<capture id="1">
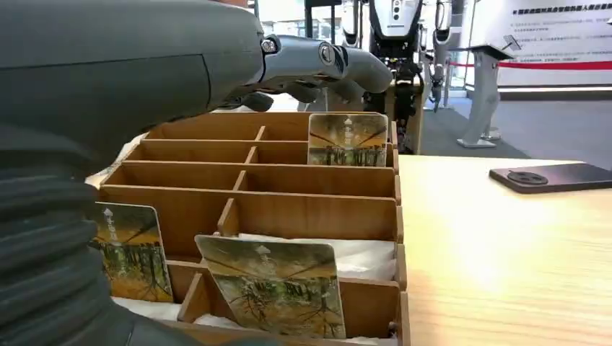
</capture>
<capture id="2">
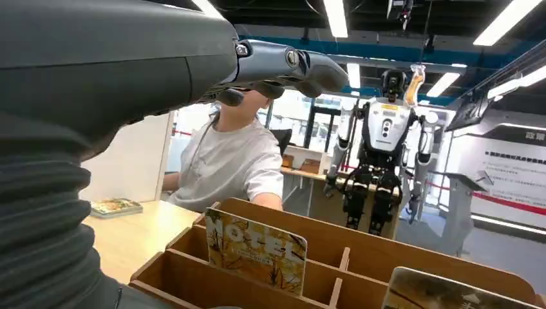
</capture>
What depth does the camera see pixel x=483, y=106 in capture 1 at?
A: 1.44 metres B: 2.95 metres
B

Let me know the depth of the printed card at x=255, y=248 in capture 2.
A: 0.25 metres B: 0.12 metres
B

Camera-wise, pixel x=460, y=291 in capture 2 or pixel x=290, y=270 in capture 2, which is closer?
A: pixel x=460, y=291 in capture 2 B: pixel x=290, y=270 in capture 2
A

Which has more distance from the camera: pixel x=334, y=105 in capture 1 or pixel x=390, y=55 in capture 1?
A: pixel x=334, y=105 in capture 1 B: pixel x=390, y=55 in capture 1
A

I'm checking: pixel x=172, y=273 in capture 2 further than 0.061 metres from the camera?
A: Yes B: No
A

